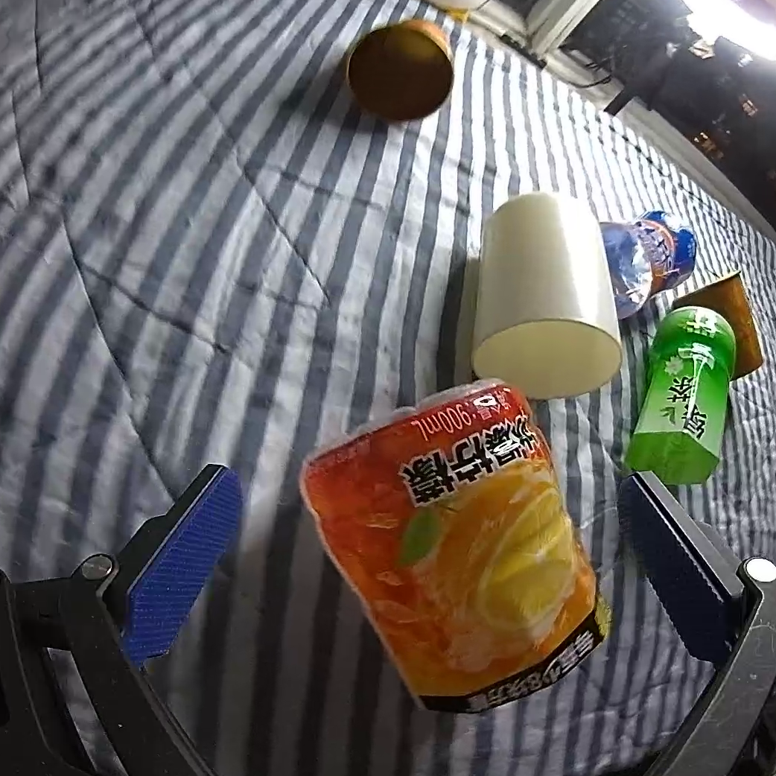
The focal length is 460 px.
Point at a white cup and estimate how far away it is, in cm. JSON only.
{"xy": [541, 304], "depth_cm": 19.9}
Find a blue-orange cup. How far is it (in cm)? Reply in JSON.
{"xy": [645, 259], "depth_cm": 27.1}
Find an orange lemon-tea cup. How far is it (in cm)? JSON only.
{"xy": [466, 549], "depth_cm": 11.4}
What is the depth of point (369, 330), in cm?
22.4
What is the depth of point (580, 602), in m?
0.12
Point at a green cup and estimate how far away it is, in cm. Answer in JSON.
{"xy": [682, 401], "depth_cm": 24.7}
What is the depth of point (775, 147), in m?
0.63
